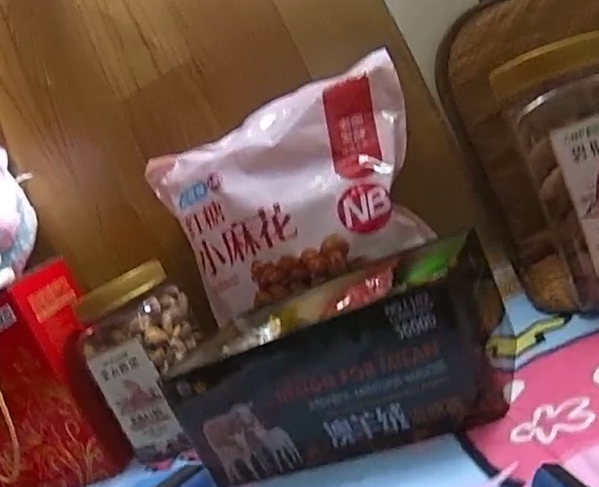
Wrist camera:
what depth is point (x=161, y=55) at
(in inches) approx. 21.5 inches
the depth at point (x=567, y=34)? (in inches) approx. 17.9 inches
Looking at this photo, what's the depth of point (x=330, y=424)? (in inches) approx. 13.1 inches
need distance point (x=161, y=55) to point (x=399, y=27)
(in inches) approx. 8.6 inches
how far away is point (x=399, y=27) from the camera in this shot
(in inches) approx. 19.9 inches
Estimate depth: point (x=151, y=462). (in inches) approx. 19.4 inches
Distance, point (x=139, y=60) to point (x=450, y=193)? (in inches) approx. 12.5 inches
